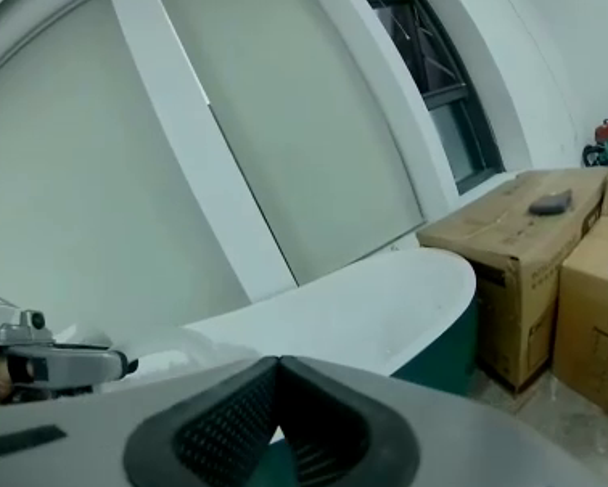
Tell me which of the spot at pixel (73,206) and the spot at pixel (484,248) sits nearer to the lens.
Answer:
The spot at pixel (484,248)
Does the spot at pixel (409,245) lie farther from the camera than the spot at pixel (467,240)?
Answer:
Yes
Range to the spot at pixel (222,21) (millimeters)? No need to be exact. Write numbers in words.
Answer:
Eight hundred seventy-seven millimetres
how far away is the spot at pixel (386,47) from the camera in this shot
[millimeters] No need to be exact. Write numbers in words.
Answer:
Eight hundred ninety-seven millimetres
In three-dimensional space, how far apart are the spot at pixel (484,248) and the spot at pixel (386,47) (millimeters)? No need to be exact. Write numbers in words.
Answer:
Nine hundred seventy-one millimetres
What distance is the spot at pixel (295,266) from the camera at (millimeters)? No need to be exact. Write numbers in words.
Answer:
One thousand one hundred forty millimetres
